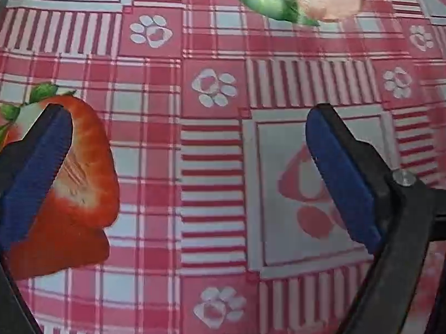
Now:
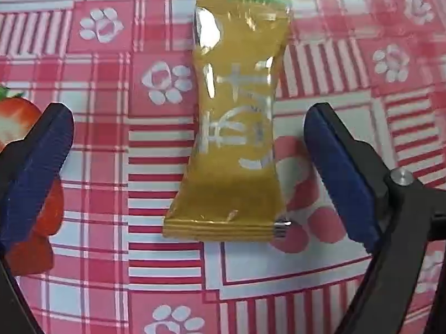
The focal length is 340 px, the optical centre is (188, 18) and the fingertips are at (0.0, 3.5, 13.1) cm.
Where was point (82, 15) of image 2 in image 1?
[132, 19]
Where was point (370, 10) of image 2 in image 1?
[382, 35]
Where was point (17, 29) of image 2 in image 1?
[65, 27]
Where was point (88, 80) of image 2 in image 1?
[141, 83]
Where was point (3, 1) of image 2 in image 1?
out of view
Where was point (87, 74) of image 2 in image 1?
[140, 76]
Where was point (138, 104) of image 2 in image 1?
[189, 106]
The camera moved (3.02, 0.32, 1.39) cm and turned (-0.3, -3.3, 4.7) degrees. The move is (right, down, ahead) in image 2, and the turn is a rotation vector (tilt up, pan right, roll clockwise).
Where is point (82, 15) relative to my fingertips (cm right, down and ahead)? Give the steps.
Match in image 1: (132, 19)
Lens distortion: small
Without the rotation = (132, 19) rotated by (0.3, 3.3, -4.7) degrees = (152, 21)
Shift in x = 152 − 82 = 70 px
Pixels from centre = 152 − 188 = -36 px
Depth = (focal length × move right − pixels from centre × move ahead) / shift = (340 × 3.02 − (-36) × 1.39) / 70 = (1026.8 − (-50.04)) / 70 = 1076.84 / 70 = 15.4 cm
Right of the camera = (x − centre x) × depth / focal length = (82 − 188) × 15.4 / 340 = -4.8 cm
Down from the camera = (y − centre y) × depth / focal length = (15 − 18) × 15.4 / 340 = -0.1 cm
Offset = (right, down, depth) − fingertips = (-4.8, -0.1, 15.4) − (0.0, 3.5, 13.1) = (-4.8, -3.6, 2.3) cm
Between the fingers? no
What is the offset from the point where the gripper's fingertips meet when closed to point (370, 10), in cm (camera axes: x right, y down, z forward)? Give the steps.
Match in image 1: (382, 35)
Lens distortion: too large to triangulate
Estimated depth ≈ 14.4 cm
Right of the camera ≈ 8.6 cm
Down from the camera ≈ -0.4 cm
Offset = (right, down, depth) − fingertips = (8.6, -0.4, 14.4) − (0.0, 3.5, 13.1) = (8.6, -3.9, 1.3) cm
Between the fingers? no
